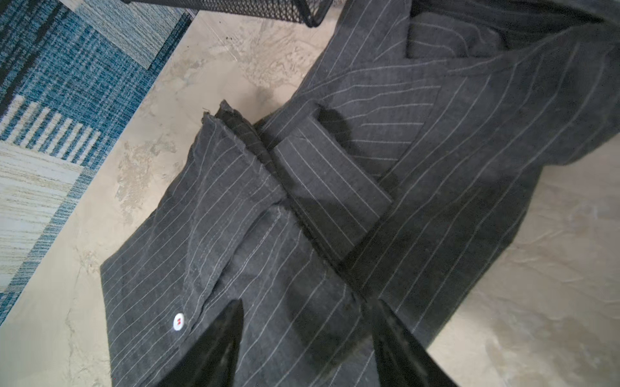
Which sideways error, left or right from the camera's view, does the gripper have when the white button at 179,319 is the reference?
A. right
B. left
A
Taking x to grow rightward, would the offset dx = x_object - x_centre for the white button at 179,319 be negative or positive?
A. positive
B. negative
B
